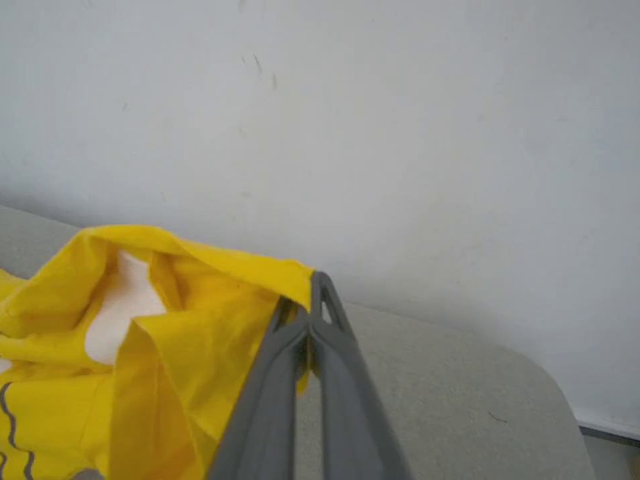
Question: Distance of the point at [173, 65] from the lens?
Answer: Approximately 331 millimeters.

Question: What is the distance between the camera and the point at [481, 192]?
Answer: I'd estimate 367 millimeters.

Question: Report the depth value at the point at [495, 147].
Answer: That's 329 millimeters.

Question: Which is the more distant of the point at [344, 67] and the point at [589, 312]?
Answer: It's the point at [589, 312].

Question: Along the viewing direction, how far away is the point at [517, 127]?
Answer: Somewhere near 312 millimeters.

